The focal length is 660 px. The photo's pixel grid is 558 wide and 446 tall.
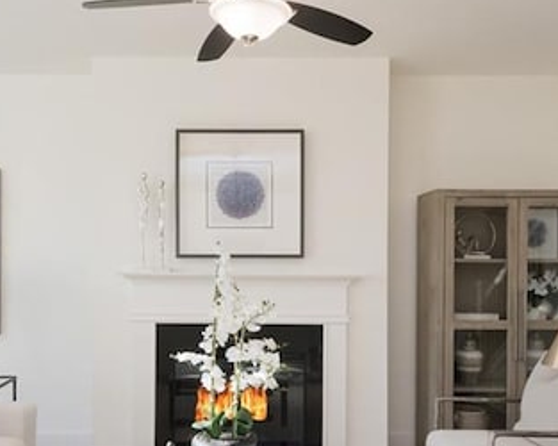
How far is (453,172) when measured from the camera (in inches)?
180

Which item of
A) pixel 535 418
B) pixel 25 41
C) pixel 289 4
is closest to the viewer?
pixel 289 4

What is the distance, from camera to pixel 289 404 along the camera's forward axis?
13.2 feet

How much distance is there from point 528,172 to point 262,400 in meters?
2.91

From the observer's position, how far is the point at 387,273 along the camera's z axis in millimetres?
4275

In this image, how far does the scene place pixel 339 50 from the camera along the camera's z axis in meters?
4.00

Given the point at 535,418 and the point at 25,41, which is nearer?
the point at 535,418

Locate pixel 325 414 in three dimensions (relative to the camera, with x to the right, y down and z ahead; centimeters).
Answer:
(28, 117, 397)

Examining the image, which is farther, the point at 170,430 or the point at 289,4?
the point at 170,430

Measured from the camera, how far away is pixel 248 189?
4099 mm

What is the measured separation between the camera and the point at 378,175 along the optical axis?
415cm

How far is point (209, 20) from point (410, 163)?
174cm

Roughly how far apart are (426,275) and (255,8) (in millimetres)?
2501

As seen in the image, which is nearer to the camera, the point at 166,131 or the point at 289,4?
the point at 289,4

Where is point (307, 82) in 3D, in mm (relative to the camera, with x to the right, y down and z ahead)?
(167, -851, 4166)

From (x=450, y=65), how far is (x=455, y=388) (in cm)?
202

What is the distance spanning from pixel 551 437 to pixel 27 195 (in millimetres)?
3436

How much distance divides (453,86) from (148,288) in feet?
7.98

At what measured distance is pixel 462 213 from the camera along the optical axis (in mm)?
4192

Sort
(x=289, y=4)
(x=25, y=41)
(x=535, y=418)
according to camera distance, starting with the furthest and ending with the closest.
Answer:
(x=25, y=41) > (x=535, y=418) > (x=289, y=4)

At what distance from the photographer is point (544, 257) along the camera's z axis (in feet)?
13.6

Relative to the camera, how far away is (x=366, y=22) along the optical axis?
356cm

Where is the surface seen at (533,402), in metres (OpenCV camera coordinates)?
(1.22, 0.87, 3.21)
